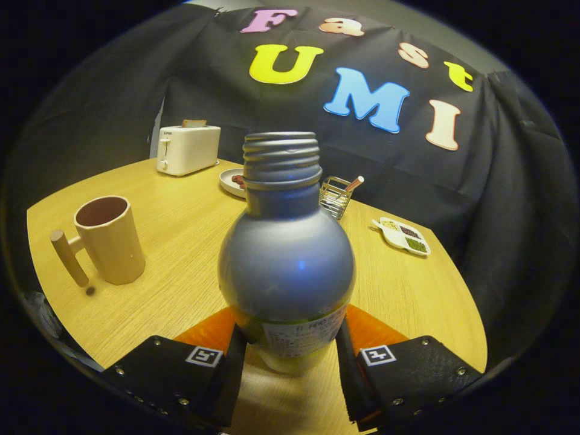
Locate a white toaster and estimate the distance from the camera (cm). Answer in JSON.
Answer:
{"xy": [187, 149], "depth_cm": 50.2}

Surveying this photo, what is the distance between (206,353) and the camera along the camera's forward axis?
2.57 inches

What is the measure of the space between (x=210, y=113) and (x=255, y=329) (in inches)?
40.71

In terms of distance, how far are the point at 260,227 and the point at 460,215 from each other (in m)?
0.95

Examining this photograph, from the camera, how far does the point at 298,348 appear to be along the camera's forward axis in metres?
0.09

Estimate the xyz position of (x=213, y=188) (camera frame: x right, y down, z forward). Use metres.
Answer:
(-0.220, -0.098, 0.537)

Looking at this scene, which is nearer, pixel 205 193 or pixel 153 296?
pixel 153 296

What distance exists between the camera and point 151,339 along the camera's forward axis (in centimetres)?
6.4

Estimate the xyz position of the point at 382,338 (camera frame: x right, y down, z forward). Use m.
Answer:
(0.051, 0.076, 0.081)

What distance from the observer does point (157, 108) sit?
77.3 cm

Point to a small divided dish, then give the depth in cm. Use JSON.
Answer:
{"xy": [402, 235], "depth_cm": 45.6}

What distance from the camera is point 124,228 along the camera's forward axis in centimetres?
17.1

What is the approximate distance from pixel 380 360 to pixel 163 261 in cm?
31.1

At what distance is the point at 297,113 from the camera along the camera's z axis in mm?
725

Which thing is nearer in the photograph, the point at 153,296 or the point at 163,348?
the point at 163,348

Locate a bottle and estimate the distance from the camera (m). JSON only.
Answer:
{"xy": [286, 260], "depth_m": 0.069}

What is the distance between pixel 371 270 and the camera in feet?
1.12

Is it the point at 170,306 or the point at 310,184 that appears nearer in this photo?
the point at 310,184

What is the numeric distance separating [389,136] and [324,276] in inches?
31.94

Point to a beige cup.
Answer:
(110, 240)

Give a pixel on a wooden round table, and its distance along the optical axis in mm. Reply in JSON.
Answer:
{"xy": [415, 290], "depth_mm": 302}

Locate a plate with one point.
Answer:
[233, 180]

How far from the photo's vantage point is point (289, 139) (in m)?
0.07
